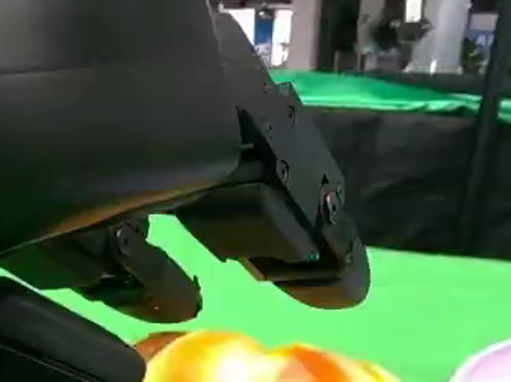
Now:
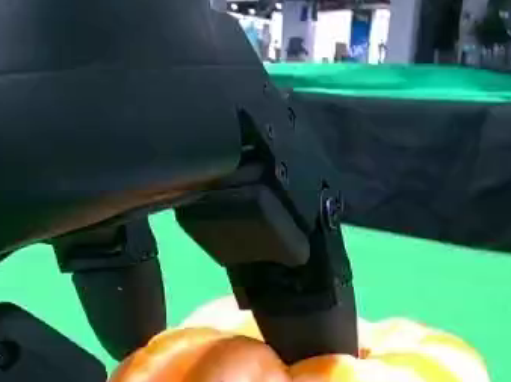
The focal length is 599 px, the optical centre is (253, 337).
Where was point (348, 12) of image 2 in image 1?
[251, 11]
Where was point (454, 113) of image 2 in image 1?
[351, 120]
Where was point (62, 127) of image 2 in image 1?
on the gripper
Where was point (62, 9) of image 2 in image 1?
on the gripper
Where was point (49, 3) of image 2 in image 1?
on the gripper
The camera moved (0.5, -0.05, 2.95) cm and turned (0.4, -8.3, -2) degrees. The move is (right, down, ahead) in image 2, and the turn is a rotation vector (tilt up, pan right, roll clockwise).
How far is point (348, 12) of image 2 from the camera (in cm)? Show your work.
In image 1: (251, 11)
Lens distortion: too large to triangulate
Estimated depth ≈ 299.5 cm
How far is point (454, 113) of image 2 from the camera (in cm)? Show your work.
In image 1: (351, 120)
Lens distortion: small
Corrected for the turn = (351, 120) rotated by (-0.4, 8.3, 2) degrees = (450, 122)
Parallax in y = 122 - 113 = 9 px, too small to triangulate
Estimated depth ≈ 72.8 cm
